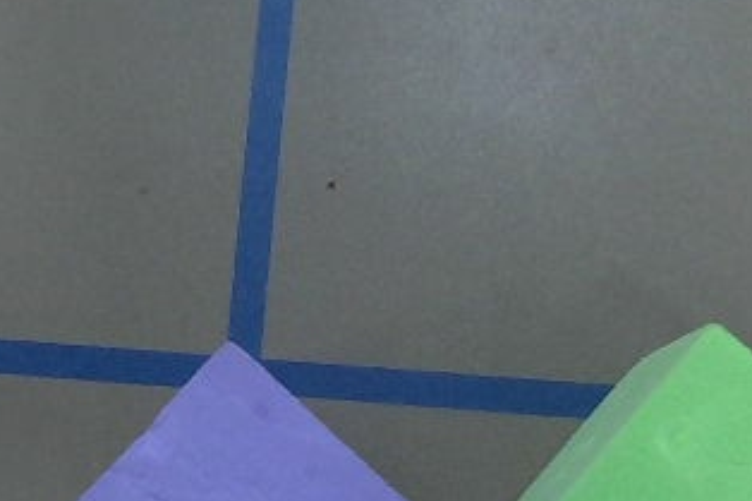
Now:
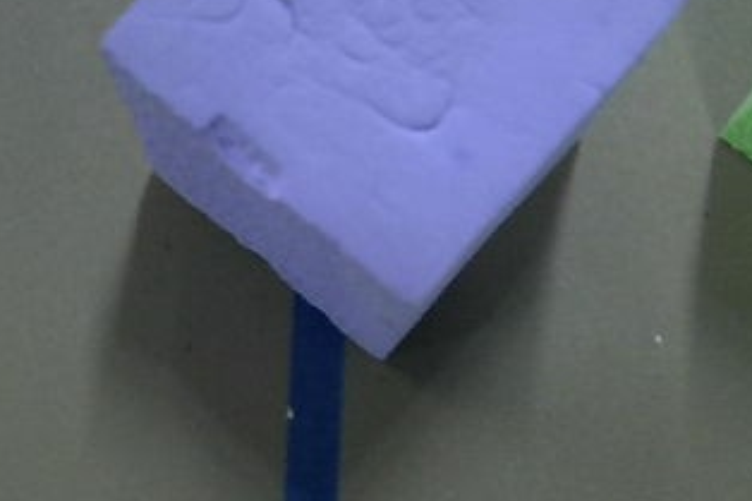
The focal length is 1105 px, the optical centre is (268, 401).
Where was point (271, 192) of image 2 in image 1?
out of view
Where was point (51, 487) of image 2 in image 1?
out of view
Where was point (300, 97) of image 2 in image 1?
out of view
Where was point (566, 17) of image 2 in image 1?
out of view
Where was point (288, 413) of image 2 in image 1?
out of view
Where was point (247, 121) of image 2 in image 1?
out of view
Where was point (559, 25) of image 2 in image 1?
out of view
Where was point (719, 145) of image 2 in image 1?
out of view
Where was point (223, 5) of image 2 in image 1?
out of view
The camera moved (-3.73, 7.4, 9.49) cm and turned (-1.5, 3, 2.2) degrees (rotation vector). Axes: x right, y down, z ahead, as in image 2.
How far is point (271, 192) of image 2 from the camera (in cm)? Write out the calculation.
Same point in image 1: out of view, so can't triangulate
Depth ≈ 15.2 cm
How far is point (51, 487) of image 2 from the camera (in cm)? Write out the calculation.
Same point in image 1: out of view, so can't triangulate
Depth ≈ 20.7 cm
